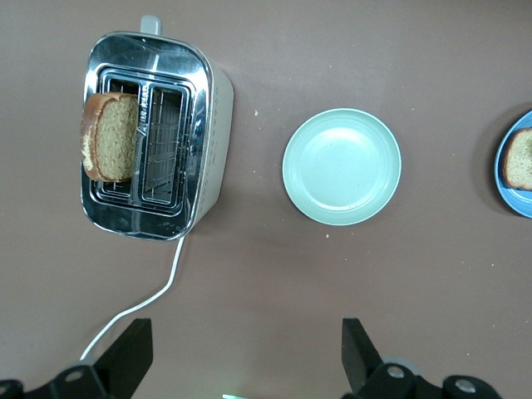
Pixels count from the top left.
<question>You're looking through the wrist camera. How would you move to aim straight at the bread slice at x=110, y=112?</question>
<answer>Move 167 mm left and 146 mm up.</answer>
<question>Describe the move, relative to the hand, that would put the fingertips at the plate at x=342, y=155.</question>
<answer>About 137 mm right, 109 mm up and 402 mm forward.</answer>
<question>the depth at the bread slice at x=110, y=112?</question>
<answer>Roughly 357 mm from the viewpoint.</answer>
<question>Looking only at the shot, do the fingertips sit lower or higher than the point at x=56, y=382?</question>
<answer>In the shot, the fingertips appear higher than the point at x=56, y=382.</answer>
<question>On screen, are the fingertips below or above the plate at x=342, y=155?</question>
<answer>The fingertips appear below the plate at x=342, y=155 in the photo.</answer>
